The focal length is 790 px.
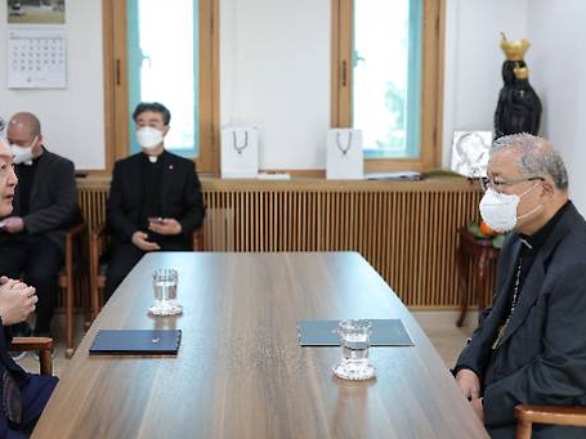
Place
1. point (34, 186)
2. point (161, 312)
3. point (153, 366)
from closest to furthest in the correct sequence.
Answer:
point (153, 366)
point (161, 312)
point (34, 186)

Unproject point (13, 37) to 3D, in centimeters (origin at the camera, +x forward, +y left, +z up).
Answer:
(515, 185, 120)

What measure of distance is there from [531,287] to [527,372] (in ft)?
0.81

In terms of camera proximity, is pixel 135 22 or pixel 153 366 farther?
pixel 135 22

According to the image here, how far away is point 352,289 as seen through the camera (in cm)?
289

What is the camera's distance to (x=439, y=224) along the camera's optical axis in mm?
5379

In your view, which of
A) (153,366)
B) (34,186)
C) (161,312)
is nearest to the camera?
(153,366)

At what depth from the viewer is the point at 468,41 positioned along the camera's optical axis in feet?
17.8

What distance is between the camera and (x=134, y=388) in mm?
1909

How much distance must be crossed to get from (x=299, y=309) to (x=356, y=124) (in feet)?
10.2

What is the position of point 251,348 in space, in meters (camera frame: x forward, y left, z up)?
(2.21, 0.11, -0.36)

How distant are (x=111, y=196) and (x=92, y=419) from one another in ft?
10.8

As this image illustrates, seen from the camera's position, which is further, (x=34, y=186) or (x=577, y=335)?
(x=34, y=186)

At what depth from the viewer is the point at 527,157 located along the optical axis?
2.33 m

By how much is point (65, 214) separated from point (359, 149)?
194 centimetres

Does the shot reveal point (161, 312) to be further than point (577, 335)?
Yes

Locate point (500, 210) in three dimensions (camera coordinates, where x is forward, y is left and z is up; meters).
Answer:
(2.37, -0.61, 0.03)

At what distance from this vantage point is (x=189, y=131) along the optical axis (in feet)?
17.9

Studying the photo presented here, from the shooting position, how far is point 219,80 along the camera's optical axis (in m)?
5.33

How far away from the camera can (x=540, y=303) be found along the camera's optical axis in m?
2.20

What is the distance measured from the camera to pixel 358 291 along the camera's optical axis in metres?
2.85

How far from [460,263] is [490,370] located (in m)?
2.94

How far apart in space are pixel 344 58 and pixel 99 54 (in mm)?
1654
